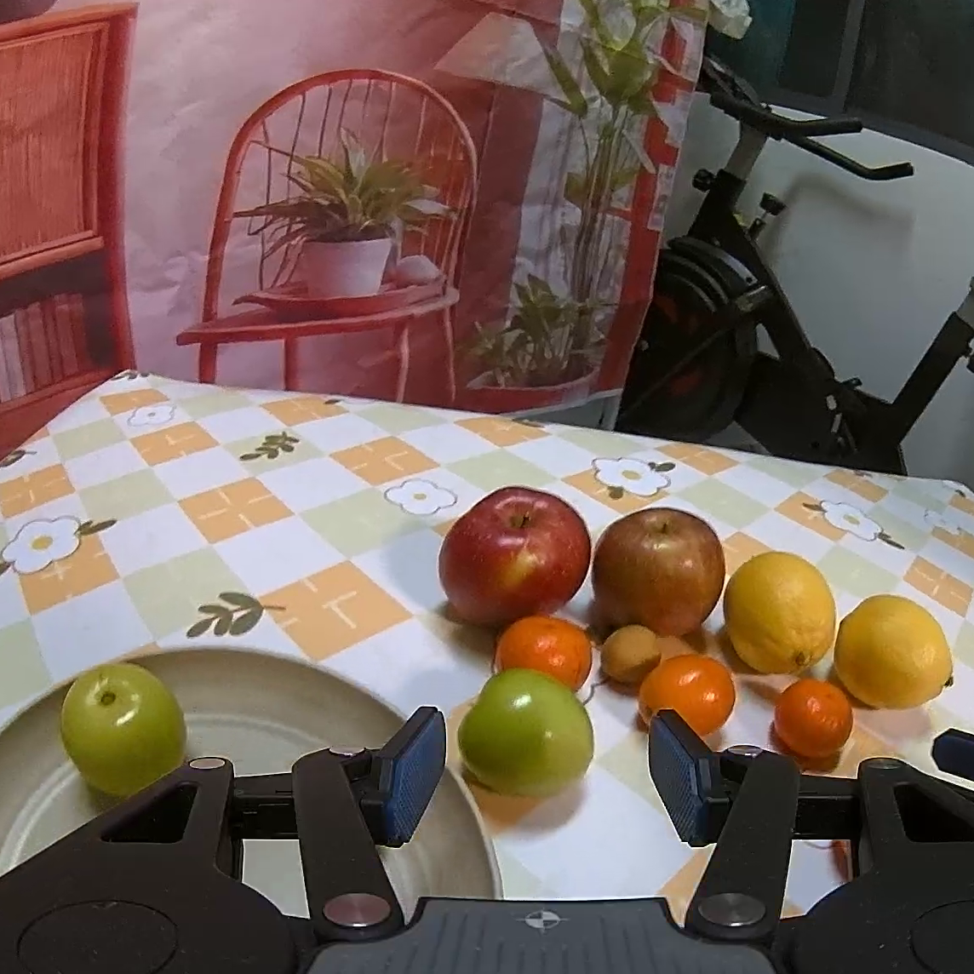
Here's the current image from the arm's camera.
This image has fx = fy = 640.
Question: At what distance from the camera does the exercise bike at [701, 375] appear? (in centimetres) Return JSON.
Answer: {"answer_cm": 135.4}

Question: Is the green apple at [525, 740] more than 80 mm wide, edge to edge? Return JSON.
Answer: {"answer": false}

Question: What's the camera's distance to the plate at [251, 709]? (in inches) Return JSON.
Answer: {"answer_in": 8.7}

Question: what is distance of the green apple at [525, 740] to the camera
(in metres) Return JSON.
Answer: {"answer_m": 0.207}

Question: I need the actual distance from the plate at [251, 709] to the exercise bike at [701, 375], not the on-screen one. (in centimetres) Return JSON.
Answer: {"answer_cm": 131.9}

